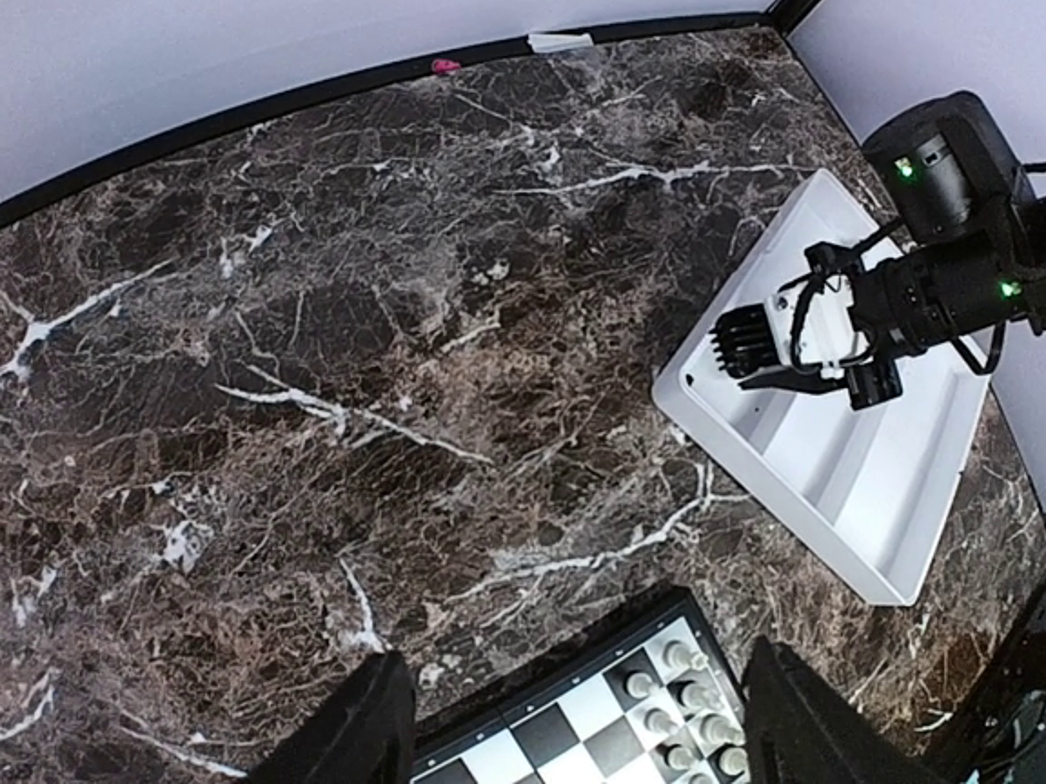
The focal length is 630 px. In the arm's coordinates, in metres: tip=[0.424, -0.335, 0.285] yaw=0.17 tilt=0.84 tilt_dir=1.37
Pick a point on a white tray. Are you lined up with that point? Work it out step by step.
White tray: at (861, 483)
Going straight down, the gripper lands at: (404, 601)
Error right in the picture ≈ 0.349 m
Error up in the picture ≈ 0.073 m
Picture right, in the arm's axes = (cos(yaw), sin(yaw)) = (cos(0.17), sin(0.17)) = (0.986, 0.169)
Picture up, in the arm's axes = (-sin(yaw), cos(yaw)) = (-0.169, 0.986)
Move = error right × picture right + error up × picture up = 0.349 × (0.986, 0.169) + 0.073 × (-0.169, 0.986) = (0.332, 0.131) m
New position = tip + move = (0.424, -0.335) + (0.332, 0.131) = (0.756, -0.204) m
Length of the move = √(0.332² + 0.131²) = 0.357 m
Lined up (within 0.02 m)? 0.357 ≥ 0.02, so no
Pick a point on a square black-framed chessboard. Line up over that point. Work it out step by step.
Square black-framed chessboard: at (643, 710)
Going straight down, the gripper lands at: (404, 601)
Error right in the picture ≈ 0.141 m
Error up in the picture ≈ -0.071 m
Picture right, in the arm's axes = (cos(yaw), sin(yaw)) = (cos(0.17), sin(0.17)) = (0.986, 0.169)
Picture up, in the arm's axes = (-sin(yaw), cos(yaw)) = (-0.169, 0.986)
Move = error right × picture right + error up × picture up = 0.141 × (0.986, 0.169) + (-0.071) × (-0.169, 0.986) = (0.151, -0.046) m
New position = tip + move = (0.424, -0.335) + (0.151, -0.046) = (0.575, -0.381) m
Length of the move = √(0.151² + (-0.046)²) = 0.158 m
Lined up already (within 0.02 m)? 0.158 ≥ 0.02, so no
